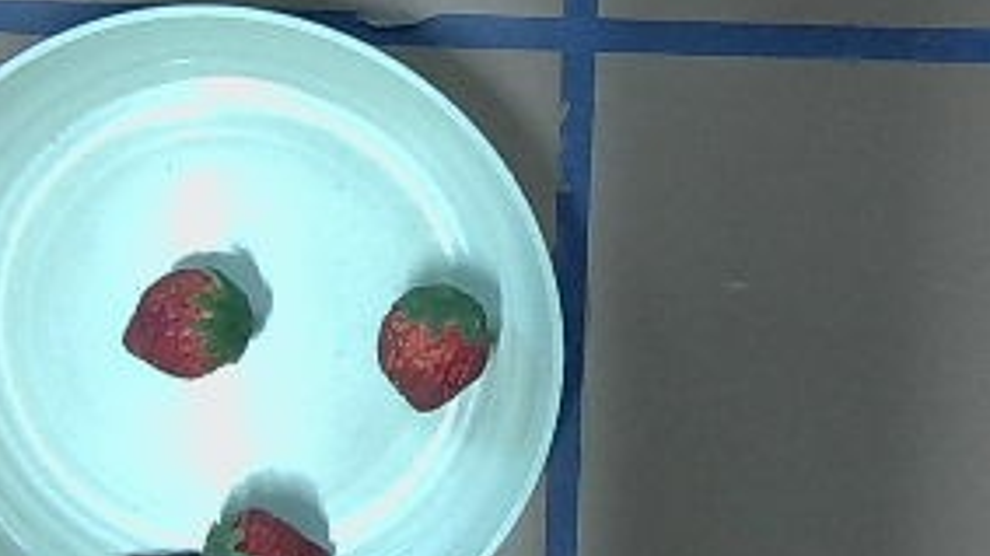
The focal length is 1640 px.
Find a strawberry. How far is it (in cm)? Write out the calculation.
Position in the image: (432, 347)
Edge pixels: (391, 384), (473, 303)
Span in pixels = sqrt((473 - 391)^2 + (384 - 303)^2) = 115 px
True span ≈ 3.3 cm
Depth = focal length * true span / span in pixels = 1640 * 3.3 / 115 = 47.1 cm
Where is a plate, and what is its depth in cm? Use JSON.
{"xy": [159, 138], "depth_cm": 46.7}
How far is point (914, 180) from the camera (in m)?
0.481
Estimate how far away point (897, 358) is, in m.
0.491
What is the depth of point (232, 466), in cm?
48.8
